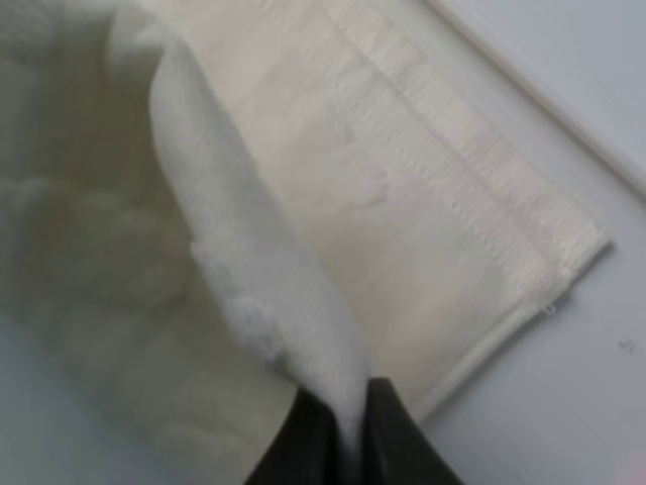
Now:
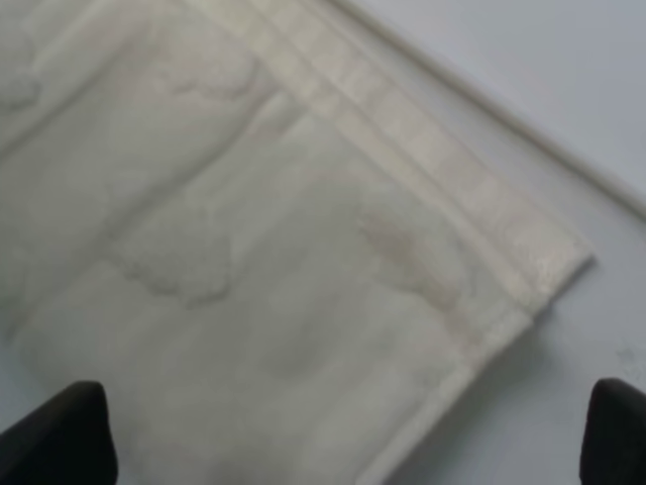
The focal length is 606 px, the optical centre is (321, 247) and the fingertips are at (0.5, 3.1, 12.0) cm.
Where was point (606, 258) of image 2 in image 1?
[625, 245]
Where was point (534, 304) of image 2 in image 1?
[556, 288]
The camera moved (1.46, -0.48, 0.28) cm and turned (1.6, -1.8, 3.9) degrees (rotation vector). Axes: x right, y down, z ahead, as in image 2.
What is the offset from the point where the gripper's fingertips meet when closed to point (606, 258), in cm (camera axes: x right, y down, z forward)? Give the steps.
Match in image 1: (625, 245)
Lens distortion: small
With the camera's turn undone = (625, 245) rotated by (-1.6, 1.8, -3.9) degrees = (649, 240)
Disparity in x = 649 - 606 = 43 px
Pixels from centre = 649 - 321 = 328 px
Depth = (focal length * move right - pixels from centre * move ahead) / disparity = (606 * 1.46 - 328 * 0.28) / 43 = (884.76 - 91.84) / 43 = 792.92 / 43 = 18.4 cm
Right of the camera: about 8.5 cm
Down from the camera: about 0.3 cm
From the fingertips = (right, down, depth) - fingertips = (8.5, 0.3, 18.4) - (0.5, 3.1, 12.0) = (8.0, -2.8, 6.4) cm
Would closing now pinch that exact spot? no
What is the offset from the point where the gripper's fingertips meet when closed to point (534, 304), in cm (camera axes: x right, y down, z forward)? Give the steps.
Match in image 1: (556, 288)
Lens distortion: small
With the camera's turn undone = (556, 288) rotated by (-1.6, 1.8, -3.9) degrees = (582, 289)
Disparity in x = 582 - 534 = 48 px
Pixels from centre = 582 - 321 = 261 px
Depth = (focal length * move right - pixels from centre * move ahead) / disparity = (606 * 1.46 - 261 * 0.28) / 48 = (884.76 - 73.08) / 48 = 811.68 / 48 = 16.9 cm
Right of the camera = (x - centre x) * depth / focal length = (534 - 321) * 16.9 / 606 = 5.9 cm
Down from the camera = (y - centre y) * depth / focal length = (304 - 247) * 16.9 / 606 = 1.6 cm
From the fingertips = (right, down, depth) - fingertips = (5.9, 1.6, 16.9) - (0.5, 3.1, 12.0) = (5.4, -1.5, 4.9) cm
Would closing now pinch that exact spot? no
